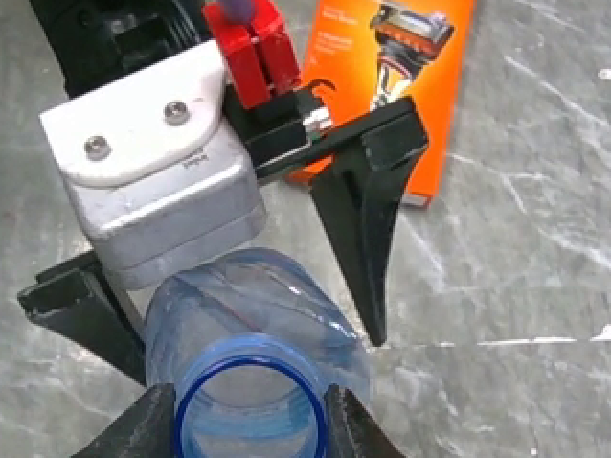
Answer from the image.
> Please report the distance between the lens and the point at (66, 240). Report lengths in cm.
48.8 cm.
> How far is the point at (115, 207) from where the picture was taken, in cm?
16.8 cm.
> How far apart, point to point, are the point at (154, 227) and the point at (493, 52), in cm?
41.1 cm.
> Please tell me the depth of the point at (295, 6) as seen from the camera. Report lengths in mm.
535 mm.
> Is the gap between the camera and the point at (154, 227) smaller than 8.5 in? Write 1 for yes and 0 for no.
1
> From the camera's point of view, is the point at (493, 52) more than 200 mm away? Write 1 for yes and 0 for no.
1
